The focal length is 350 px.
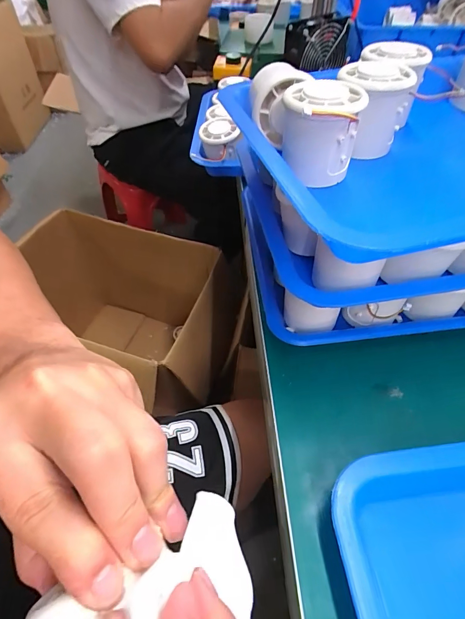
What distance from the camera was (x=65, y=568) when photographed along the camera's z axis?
11.5cm

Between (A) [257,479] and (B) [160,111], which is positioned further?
(B) [160,111]

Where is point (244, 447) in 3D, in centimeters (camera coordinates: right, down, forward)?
(1.8, 20.1, 51.5)

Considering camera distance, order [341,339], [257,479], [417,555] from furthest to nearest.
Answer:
1. [257,479]
2. [341,339]
3. [417,555]

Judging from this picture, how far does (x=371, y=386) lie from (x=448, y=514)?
10.0 cm

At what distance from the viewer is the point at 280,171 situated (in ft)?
0.801

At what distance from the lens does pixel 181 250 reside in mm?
938

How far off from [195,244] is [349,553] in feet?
2.547

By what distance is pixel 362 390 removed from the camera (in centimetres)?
29.9

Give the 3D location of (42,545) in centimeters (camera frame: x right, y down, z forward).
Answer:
(-6.4, 7.9, 11.8)

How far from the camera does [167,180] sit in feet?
2.961

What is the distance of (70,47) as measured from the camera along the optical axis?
731mm

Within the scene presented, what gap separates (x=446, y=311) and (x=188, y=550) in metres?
0.298

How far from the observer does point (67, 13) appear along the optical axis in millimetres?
690

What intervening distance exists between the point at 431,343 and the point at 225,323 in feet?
2.058

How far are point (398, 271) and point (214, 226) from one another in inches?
27.96

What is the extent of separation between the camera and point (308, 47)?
653 millimetres

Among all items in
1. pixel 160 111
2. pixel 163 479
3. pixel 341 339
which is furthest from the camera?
pixel 160 111

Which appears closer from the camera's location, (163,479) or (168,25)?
(163,479)

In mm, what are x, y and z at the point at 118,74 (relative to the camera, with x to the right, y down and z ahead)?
(-262, -541, 813)

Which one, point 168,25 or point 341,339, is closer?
point 341,339

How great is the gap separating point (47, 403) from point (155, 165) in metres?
0.869

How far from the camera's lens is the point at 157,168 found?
901 mm
